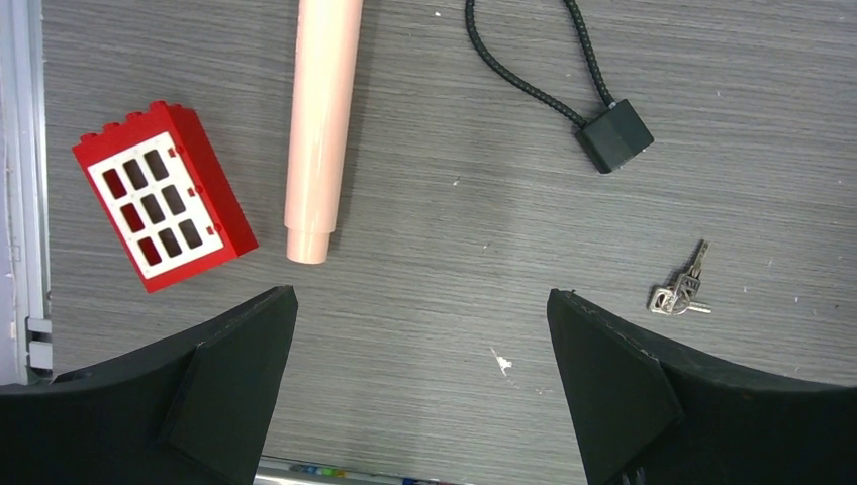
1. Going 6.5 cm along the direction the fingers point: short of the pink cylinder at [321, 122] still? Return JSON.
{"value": true}
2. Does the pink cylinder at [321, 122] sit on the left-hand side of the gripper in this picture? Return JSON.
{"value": true}
